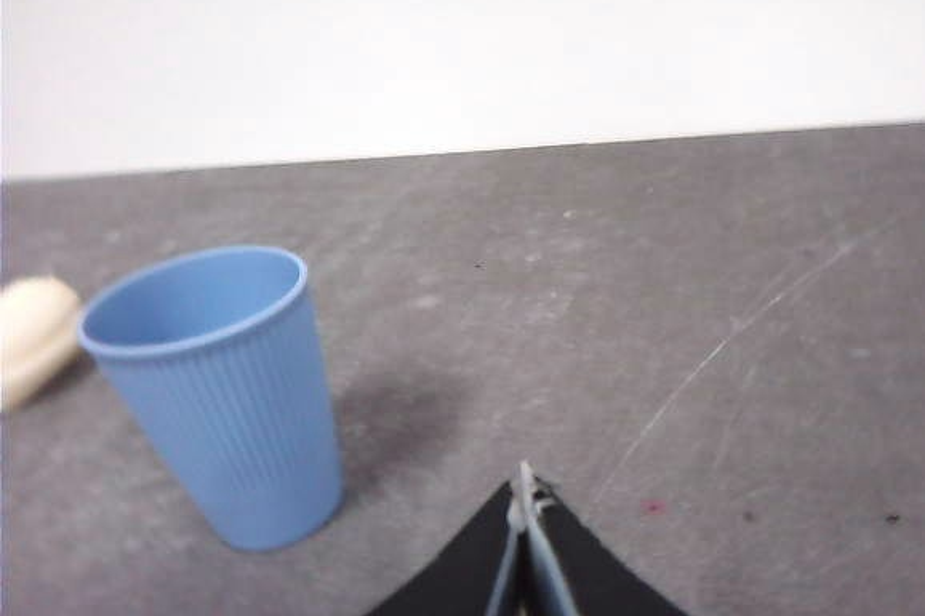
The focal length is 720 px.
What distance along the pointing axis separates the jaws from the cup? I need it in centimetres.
11.1 cm
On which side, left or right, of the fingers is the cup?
left
